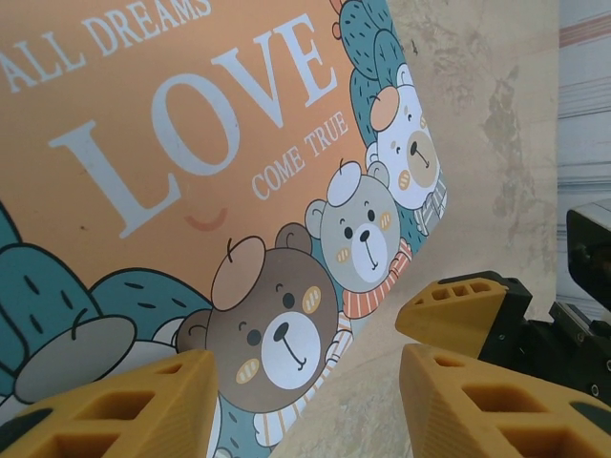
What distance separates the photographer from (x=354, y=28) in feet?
0.427

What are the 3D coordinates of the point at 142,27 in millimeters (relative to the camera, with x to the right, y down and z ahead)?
(-36, -46, 84)

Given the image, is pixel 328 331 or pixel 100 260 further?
pixel 328 331

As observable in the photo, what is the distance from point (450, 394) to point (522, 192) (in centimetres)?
44.9

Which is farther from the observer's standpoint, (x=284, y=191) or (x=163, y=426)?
(x=284, y=191)

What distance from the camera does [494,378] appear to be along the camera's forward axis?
72mm

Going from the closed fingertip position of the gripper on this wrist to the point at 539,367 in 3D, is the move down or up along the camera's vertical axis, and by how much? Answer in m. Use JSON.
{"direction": "down", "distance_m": 0.042}

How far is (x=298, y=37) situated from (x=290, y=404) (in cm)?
11.4

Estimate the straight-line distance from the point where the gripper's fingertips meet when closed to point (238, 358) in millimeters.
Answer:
23

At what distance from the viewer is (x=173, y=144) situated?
90 millimetres

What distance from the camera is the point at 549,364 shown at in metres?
0.197

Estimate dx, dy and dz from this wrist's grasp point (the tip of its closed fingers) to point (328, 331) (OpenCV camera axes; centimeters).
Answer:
(0.7, 0.1, 3.5)

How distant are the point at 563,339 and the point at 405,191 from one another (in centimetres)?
13.2

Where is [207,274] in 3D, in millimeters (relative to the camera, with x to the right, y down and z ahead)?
(-25, 12, 97)

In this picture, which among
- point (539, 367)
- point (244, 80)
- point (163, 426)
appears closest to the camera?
point (163, 426)

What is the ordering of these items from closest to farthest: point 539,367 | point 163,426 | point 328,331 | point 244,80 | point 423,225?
point 163,426, point 244,80, point 328,331, point 423,225, point 539,367

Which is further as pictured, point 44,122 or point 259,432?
point 259,432

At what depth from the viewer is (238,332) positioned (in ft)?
0.343

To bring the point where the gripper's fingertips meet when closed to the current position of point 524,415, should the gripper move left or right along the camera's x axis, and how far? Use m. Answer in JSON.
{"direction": "right", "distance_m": 0.034}

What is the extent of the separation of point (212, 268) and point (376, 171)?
0.245ft

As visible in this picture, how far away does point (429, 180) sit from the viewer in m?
0.166

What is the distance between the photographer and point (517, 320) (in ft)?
0.718

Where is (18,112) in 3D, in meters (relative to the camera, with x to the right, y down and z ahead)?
(-0.053, -0.022, 0.070)

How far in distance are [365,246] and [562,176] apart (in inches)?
23.45

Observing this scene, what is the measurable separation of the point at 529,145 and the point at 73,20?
0.500 metres

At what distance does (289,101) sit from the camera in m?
0.113

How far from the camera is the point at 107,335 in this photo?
8.2cm
